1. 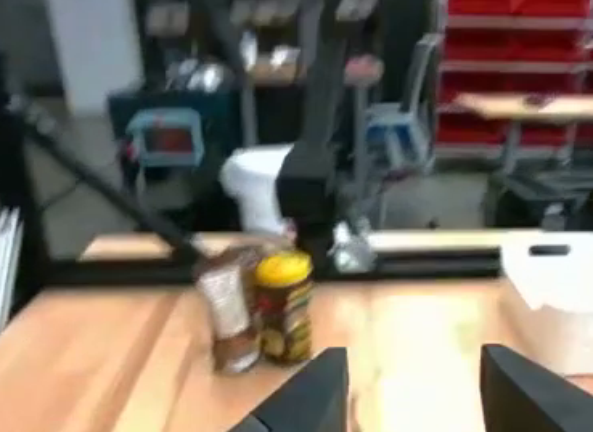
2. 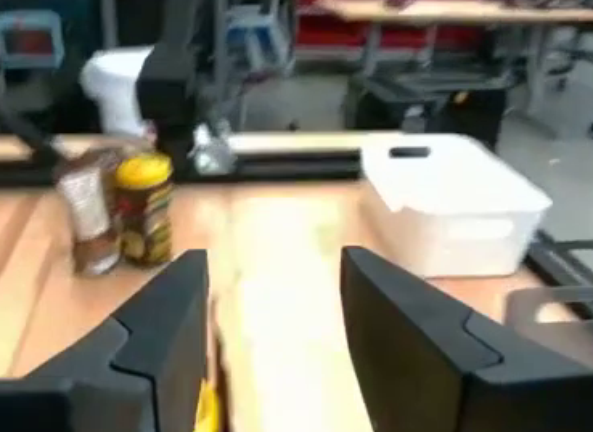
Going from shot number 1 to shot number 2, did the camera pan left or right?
Right.
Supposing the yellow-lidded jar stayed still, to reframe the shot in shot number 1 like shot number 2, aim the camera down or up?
Down.
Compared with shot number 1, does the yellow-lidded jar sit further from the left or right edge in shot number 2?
Right.
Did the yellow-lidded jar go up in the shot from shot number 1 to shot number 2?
Yes.
